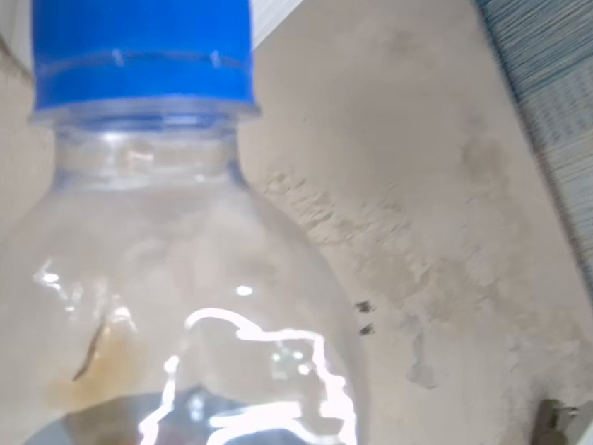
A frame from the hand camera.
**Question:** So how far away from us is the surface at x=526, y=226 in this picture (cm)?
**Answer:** 59.4 cm.

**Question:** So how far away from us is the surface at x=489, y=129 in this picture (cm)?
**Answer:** 61.1 cm.

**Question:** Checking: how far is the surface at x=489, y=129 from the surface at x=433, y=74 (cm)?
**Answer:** 9.2 cm.

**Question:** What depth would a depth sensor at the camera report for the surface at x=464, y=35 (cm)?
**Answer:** 64.6 cm.

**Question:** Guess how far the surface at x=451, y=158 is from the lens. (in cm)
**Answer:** 53.9 cm.

